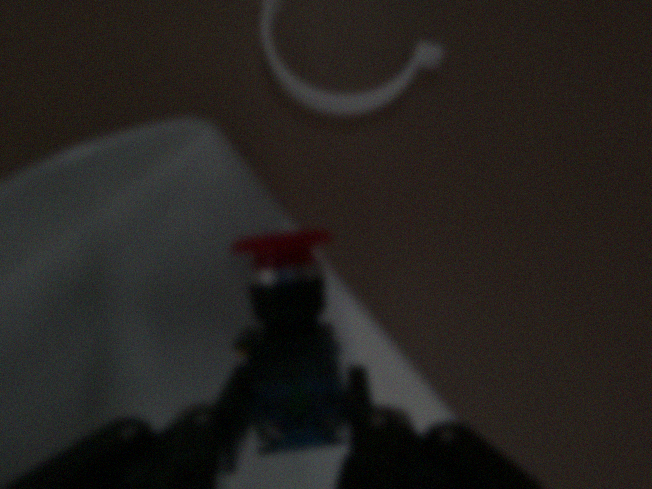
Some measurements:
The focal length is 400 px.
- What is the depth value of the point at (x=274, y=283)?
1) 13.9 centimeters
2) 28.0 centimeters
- 1)
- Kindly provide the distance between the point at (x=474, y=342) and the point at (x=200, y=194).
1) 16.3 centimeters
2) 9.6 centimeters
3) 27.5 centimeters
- 3)
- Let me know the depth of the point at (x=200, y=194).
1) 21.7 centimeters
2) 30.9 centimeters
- 1)
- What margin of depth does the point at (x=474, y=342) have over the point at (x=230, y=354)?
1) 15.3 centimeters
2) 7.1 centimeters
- 1)
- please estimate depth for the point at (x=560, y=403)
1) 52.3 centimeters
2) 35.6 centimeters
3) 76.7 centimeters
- 2)
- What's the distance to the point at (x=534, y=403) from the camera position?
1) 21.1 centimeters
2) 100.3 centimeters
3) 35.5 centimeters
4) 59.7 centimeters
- 3)
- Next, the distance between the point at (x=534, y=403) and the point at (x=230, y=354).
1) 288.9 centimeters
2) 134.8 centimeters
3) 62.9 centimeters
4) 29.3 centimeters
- 4)
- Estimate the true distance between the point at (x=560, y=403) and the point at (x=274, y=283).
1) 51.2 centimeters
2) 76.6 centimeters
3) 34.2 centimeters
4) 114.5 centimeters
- 3)
